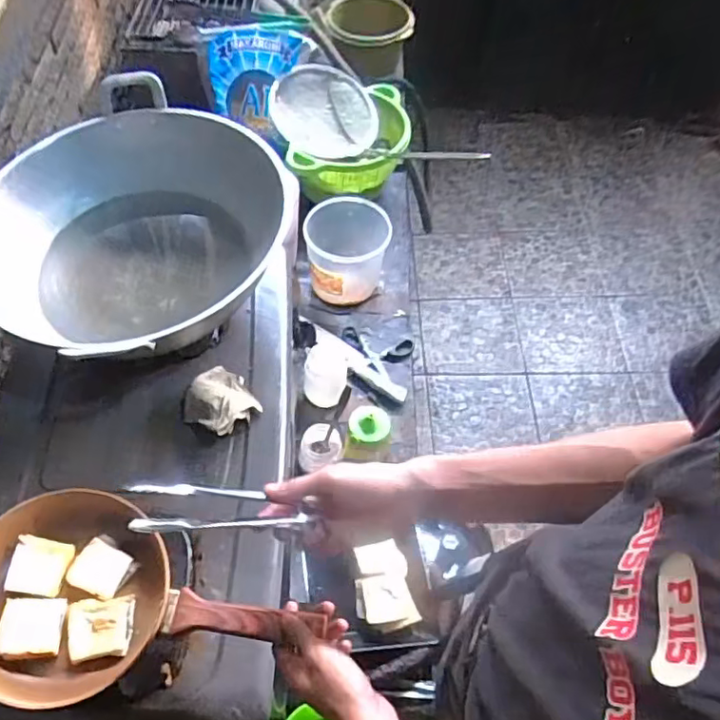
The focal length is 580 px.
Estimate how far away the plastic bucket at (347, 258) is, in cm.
104.6
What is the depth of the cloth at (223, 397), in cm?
77.4
